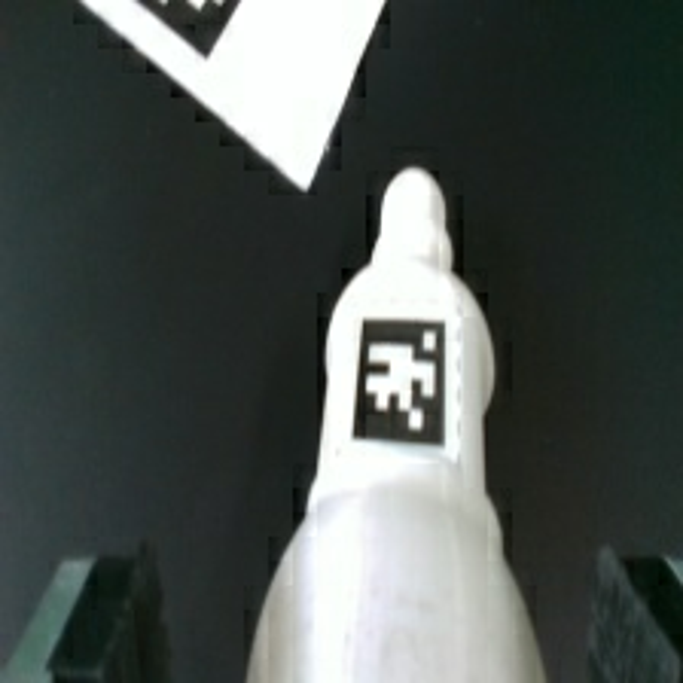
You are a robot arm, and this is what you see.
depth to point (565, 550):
14.7 cm.
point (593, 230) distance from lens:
18.6 cm.
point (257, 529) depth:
13.7 cm.
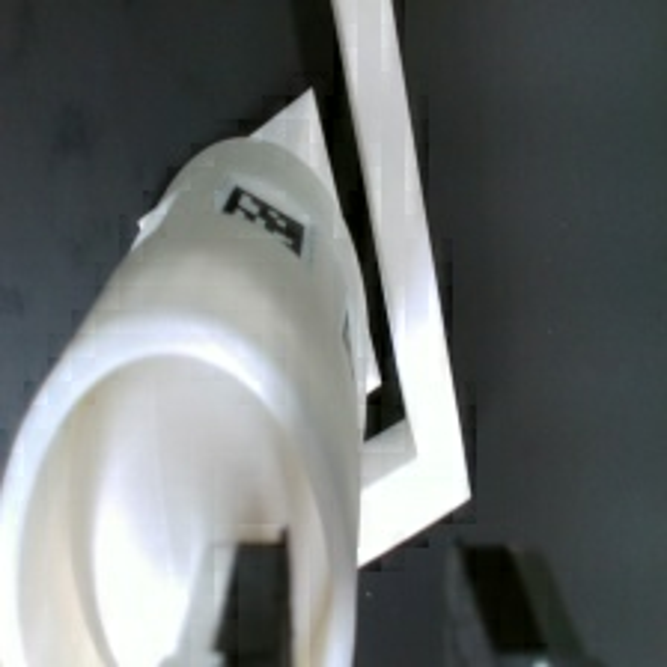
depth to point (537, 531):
25.4 cm.
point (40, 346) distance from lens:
22.6 cm.
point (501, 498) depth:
25.0 cm.
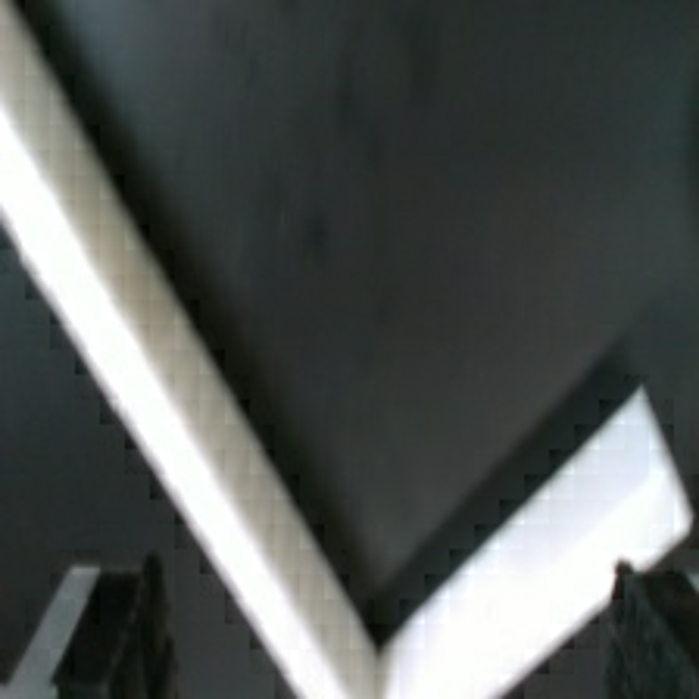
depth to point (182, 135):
21.2 cm.
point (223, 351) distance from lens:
23.7 cm.
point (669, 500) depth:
19.3 cm.
